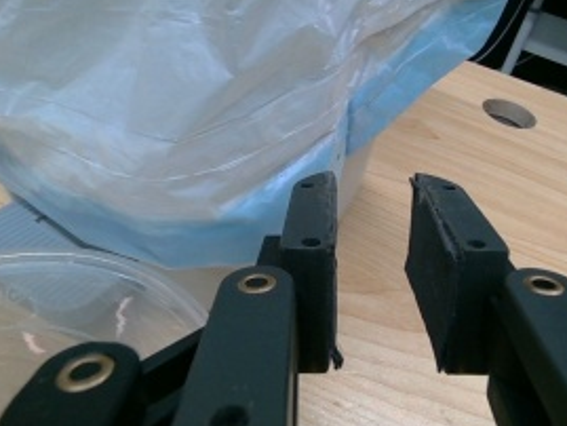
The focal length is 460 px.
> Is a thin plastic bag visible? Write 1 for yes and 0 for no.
1
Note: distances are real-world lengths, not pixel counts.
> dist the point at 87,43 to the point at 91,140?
~0.023 metres
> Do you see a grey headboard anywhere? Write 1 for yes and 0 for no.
0
